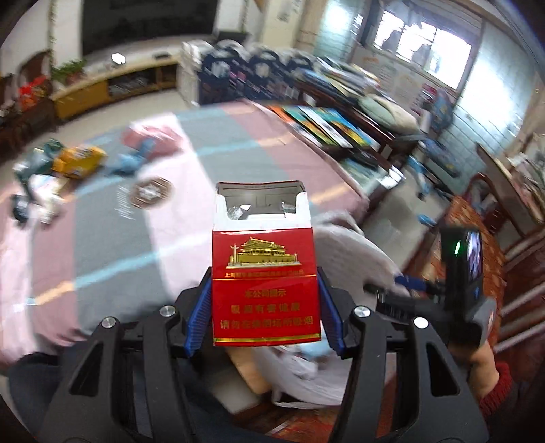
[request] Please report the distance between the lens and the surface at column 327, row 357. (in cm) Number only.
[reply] 33
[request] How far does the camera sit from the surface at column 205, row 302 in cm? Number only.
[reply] 9
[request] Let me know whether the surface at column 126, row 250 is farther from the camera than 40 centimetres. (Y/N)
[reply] N
